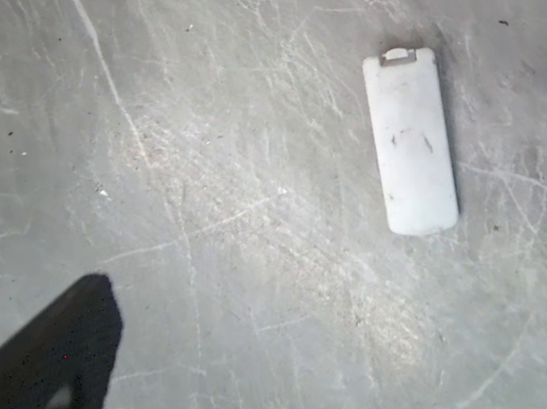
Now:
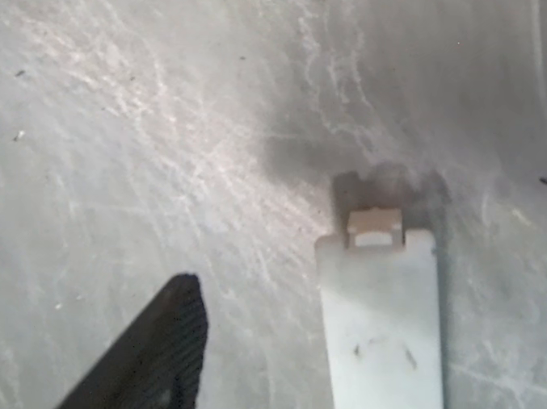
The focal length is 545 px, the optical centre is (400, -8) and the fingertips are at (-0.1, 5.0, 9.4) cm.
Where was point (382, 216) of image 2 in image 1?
[402, 48]
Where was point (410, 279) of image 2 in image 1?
[421, 81]
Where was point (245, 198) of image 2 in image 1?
[320, 54]
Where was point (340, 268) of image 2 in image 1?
[378, 76]
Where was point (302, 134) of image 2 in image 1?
[353, 7]
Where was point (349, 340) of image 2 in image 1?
[388, 132]
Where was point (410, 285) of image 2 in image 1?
[422, 86]
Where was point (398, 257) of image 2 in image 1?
[413, 66]
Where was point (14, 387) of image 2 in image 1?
[178, 207]
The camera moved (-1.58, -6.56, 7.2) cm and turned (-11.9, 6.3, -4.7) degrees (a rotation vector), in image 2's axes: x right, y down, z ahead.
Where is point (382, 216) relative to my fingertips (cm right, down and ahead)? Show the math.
Same point in image 1: (402, 48)
Lens distortion: small
Corrected for the turn = (402, 48) rotated by (11.9, -6.3, 4.7) degrees = (342, -68)
Parallax in y = -68 - 216 = -284 px
Pixels from centre = -68 - (-8) = -60 px
Depth = (focal length * move down - pixels from centre * move ahead) / parallax = (545 * (-6.56) - (-60) * 7.2) / (-284) = (-3575.2 - (-432)) / (-284) = -3143.2 / (-284) = 11.1 cm
Right of the camera ≈ -0.4 cm
Down from the camera ≈ 4.3 cm
Offset = (right, down, depth) - fingertips = (-0.4, 4.3, 11.1) - (-0.1, 5.0, 9.4) = (-0.3, -0.7, 1.7) cm
Between the fingers? no
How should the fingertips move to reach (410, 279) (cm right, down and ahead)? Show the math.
Same point in image 1: (421, 81)
Lens distortion: small
Corrected for the turn = (421, 81) rotated by (11.9, -6.3, 4.7) degrees = (358, -34)
Parallax in y = -34 - 279 = -313 px
Pixels from centre = -34 - (-8) = -26 px
Depth = (focal length * move down - pixels from centre * move ahead) / parallax = (545 * (-6.56) - (-26) * 7.2) / (-313) = (-3575.2 - (-187.2)) / (-313) = -3388 / (-313) = 10.8 cm
Right of the camera ≈ 0.2 cm
Down from the camera ≈ 5.3 cm
Offset = (right, down, depth) - fingertips = (0.2, 5.3, 10.8) - (-0.1, 5.0, 9.4) = (0.3, 0.3, 1.4) cm
Between the fingers? maybe
